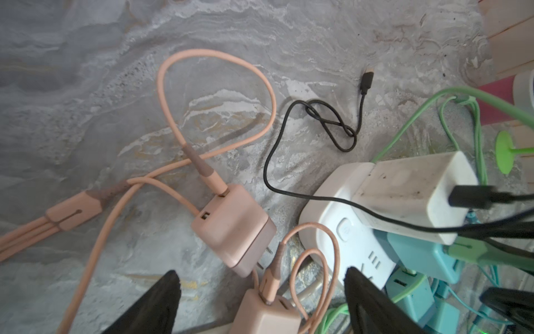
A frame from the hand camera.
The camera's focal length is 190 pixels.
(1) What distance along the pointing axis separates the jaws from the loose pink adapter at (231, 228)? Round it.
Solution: Roughly 0.03 metres.
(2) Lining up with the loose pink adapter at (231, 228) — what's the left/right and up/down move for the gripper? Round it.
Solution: Left: 0.02 metres, up: 0.00 metres.
